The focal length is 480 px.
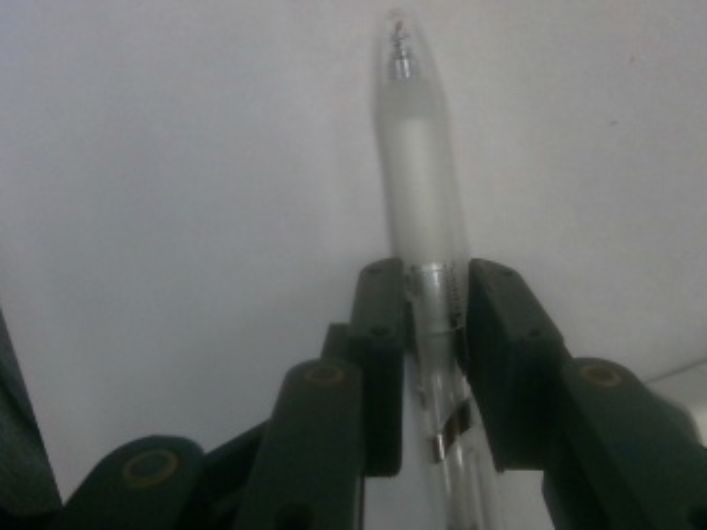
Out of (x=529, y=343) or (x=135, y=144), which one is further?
(x=135, y=144)

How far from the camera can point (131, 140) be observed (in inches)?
4.42

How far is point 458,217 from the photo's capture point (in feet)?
0.356

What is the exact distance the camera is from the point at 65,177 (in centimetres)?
11.4

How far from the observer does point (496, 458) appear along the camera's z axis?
0.249 feet

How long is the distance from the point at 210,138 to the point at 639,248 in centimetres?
10.2

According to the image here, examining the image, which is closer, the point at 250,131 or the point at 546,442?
the point at 546,442

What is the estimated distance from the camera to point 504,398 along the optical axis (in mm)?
72

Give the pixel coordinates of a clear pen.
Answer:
(418, 186)

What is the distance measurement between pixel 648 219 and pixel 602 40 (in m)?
0.042

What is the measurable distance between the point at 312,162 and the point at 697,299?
0.095 m

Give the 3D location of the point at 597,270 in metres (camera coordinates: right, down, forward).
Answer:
(0.057, 0.001, 0.107)

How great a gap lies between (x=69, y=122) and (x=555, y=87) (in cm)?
11.0

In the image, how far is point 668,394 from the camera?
0.098m

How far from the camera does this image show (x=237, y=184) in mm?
111

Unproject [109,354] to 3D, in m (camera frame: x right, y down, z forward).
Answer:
(-0.056, 0.021, 0.115)

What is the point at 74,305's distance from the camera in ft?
0.377
